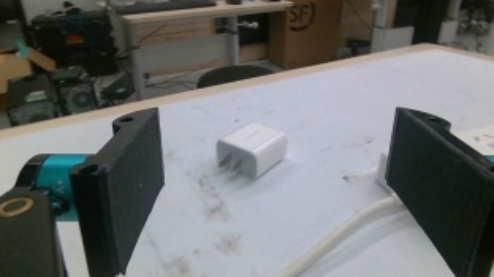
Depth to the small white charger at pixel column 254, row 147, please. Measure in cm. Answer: 30.0
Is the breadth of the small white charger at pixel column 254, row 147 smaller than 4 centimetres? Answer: no
